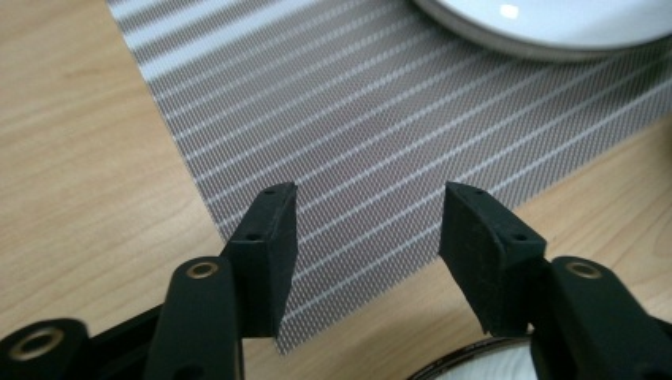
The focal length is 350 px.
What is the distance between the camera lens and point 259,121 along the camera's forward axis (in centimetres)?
17.3

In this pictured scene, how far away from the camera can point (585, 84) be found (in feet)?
0.582

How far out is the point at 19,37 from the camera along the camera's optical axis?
0.615 ft

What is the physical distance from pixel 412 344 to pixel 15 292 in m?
0.176

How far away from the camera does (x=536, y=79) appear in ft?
0.584

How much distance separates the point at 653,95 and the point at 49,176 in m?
0.305

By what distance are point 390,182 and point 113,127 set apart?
0.465 ft

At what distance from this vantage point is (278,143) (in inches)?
6.68

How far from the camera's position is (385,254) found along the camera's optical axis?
155mm

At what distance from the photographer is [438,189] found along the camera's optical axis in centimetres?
16.3

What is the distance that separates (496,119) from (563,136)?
0.033m

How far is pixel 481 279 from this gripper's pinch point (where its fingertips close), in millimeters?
43

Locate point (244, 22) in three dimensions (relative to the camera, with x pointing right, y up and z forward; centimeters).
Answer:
(-5.1, 9.3, 18.9)

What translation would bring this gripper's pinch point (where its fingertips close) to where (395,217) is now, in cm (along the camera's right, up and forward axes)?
(1.7, -0.5, 4.6)

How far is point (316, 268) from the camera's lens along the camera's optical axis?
154mm

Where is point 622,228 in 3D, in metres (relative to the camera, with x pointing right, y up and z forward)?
(0.131, -0.017, 0.157)

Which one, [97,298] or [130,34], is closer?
[97,298]

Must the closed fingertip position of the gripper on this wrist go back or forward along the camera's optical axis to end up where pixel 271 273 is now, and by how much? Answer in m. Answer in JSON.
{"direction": "back", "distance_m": 0.037}

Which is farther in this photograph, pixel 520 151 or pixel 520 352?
pixel 520 151

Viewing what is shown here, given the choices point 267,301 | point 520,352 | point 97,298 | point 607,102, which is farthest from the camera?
point 607,102

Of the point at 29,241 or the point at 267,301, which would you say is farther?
the point at 29,241

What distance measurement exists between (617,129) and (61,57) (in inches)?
11.48

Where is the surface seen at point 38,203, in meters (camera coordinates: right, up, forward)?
(-0.142, -0.006, 0.162)

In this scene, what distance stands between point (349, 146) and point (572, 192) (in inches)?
4.26

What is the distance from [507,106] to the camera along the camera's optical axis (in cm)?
17.4

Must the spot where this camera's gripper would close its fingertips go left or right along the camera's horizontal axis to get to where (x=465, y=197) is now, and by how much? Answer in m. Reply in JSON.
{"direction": "right", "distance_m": 0.024}

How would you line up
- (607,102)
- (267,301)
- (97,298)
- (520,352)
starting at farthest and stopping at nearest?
(607,102) > (97,298) > (520,352) > (267,301)
